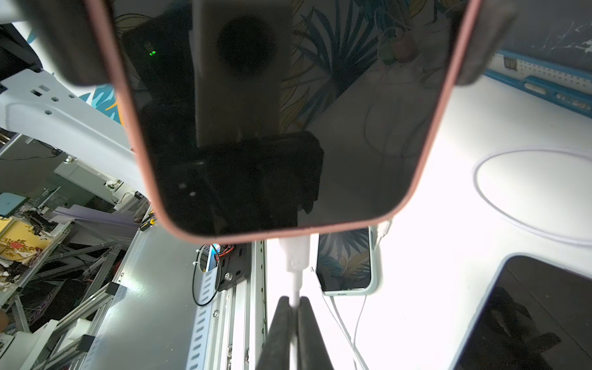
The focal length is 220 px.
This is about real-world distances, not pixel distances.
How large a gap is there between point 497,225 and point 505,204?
21 millimetres

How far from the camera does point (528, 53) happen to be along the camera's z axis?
226mm

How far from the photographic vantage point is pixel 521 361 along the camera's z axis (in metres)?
0.145

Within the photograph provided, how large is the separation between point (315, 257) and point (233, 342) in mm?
152

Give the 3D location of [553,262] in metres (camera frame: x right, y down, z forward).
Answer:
(0.192, 0.054, 0.168)

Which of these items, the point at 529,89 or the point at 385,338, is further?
the point at 529,89

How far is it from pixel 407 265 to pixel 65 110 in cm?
37.9

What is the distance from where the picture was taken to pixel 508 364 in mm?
148

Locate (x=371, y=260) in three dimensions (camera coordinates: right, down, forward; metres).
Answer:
(0.080, 0.074, 0.237)

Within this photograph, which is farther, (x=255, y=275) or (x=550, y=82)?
(x=255, y=275)

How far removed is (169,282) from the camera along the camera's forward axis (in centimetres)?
47.7

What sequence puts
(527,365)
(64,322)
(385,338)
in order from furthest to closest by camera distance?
(64,322)
(385,338)
(527,365)

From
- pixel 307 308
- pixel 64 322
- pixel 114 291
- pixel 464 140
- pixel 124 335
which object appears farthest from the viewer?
pixel 64 322

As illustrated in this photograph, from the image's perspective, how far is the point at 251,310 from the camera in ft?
1.004

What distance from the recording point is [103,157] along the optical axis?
0.243 meters

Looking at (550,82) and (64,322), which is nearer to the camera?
(550,82)

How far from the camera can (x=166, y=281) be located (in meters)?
0.489

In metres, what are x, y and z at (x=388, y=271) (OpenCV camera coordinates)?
(0.096, 0.084, 0.232)

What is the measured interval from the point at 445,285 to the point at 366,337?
0.277 feet

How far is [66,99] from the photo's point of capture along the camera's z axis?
226 mm

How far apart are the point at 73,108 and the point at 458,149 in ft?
1.407

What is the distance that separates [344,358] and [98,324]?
27.05 inches

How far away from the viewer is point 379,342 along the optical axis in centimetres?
20.3
